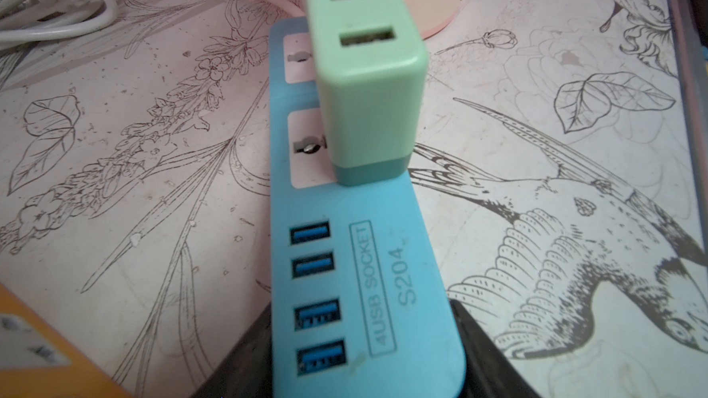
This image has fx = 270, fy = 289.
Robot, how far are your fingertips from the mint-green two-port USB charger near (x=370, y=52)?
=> 8.1 centimeters
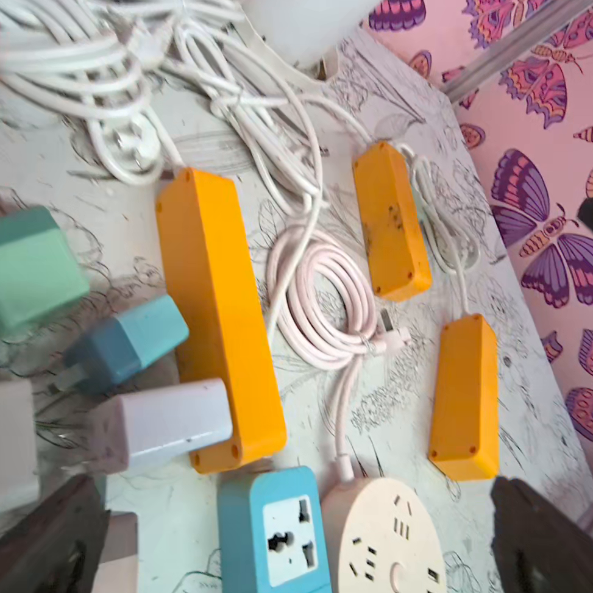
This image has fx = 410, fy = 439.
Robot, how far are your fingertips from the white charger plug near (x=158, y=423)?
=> 9.7 centimeters
